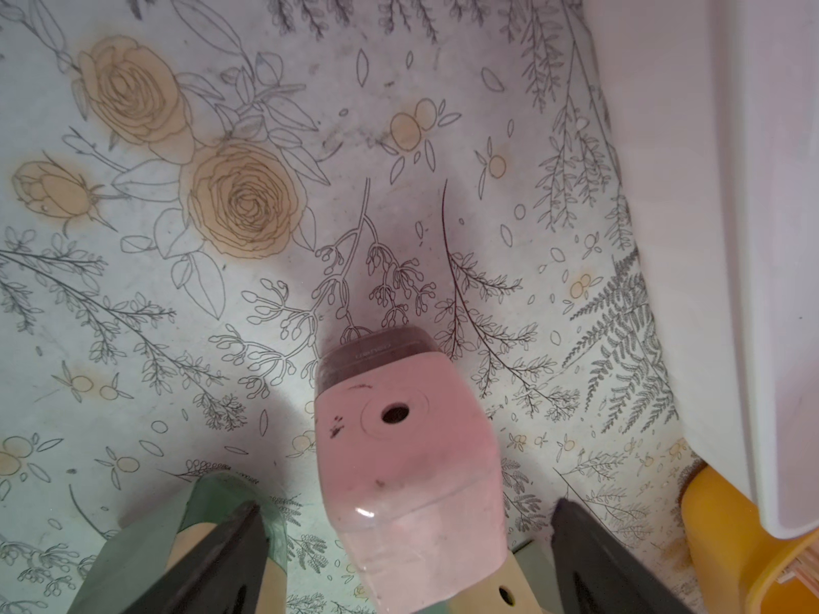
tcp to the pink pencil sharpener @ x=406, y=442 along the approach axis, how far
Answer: 0.6 in
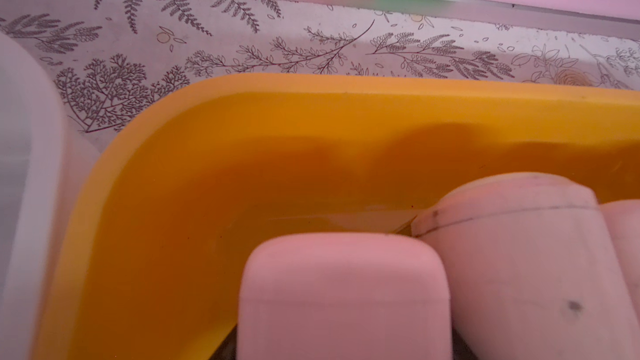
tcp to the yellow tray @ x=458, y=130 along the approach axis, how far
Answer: 2.7 in
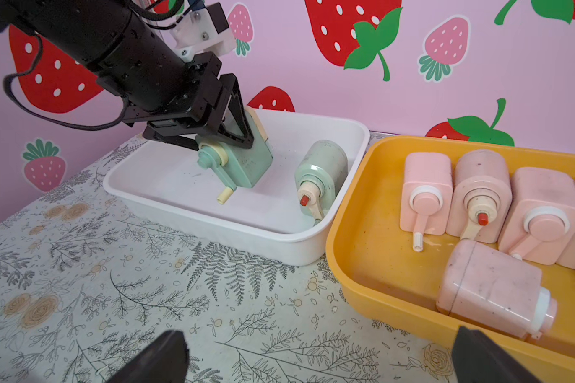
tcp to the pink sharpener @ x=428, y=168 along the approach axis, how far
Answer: 9.5 in
